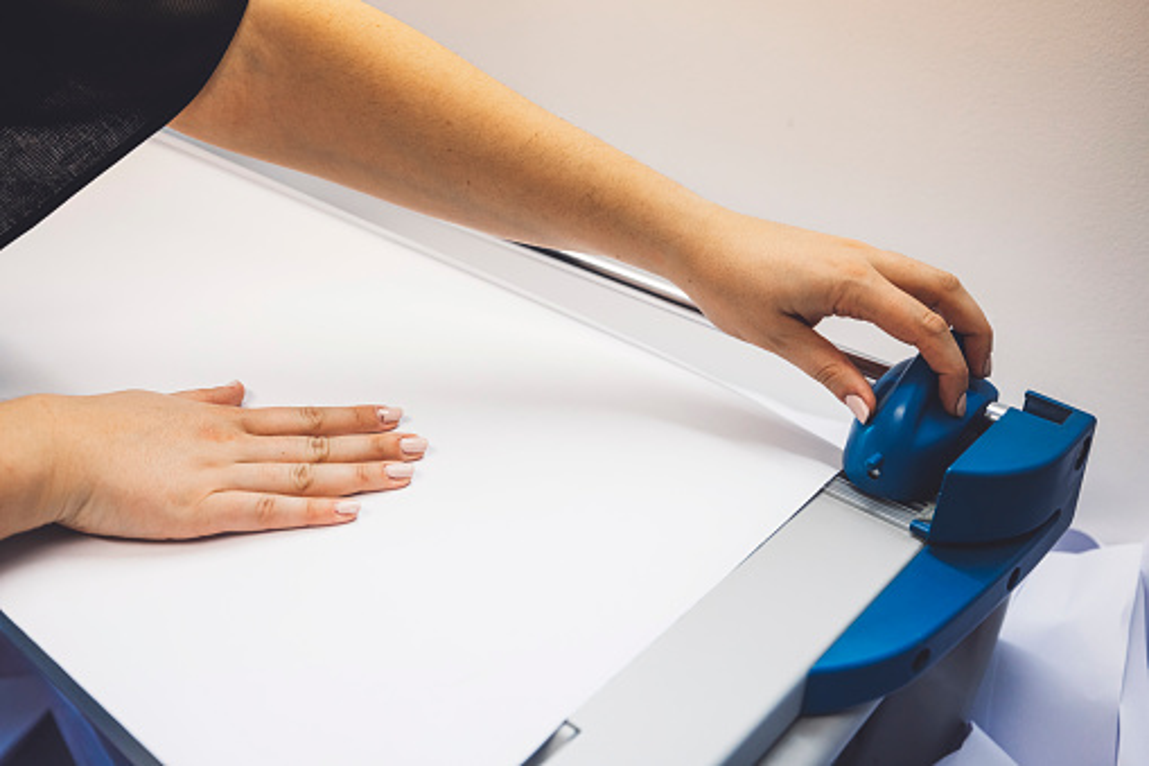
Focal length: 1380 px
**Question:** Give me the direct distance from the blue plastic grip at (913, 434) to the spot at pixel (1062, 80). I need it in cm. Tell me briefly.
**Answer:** I'd say 24.8 centimeters.

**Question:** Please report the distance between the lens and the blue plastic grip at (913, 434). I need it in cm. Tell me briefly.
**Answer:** Depth: 66.3 centimeters.

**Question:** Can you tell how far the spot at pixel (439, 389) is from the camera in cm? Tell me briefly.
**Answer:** Maybe 74.6 centimeters.

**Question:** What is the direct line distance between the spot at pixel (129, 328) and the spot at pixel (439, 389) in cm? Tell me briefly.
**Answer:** roughly 18.0 centimeters

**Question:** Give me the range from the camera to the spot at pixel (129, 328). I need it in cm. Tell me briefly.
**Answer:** Maybe 76.9 centimeters.

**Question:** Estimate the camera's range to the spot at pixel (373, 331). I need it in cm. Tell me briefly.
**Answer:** Its depth is about 80.0 centimeters.

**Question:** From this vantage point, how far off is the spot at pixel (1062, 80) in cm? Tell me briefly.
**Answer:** Around 77.1 centimeters.

